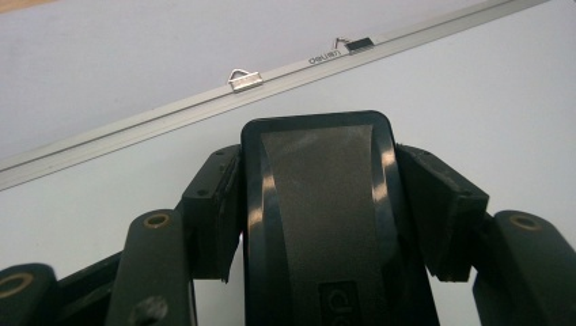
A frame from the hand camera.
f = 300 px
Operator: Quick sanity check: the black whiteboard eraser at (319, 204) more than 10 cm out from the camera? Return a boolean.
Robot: false
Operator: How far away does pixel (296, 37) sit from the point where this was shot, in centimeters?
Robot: 21.2 cm.
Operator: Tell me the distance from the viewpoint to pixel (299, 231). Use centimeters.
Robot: 8.0 cm, roughly.
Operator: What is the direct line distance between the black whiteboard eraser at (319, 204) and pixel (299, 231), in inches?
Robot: Approximately 0.4 in.
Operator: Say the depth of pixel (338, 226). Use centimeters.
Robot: I'd say 8.0 cm.
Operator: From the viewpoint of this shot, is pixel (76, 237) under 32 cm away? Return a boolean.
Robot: true
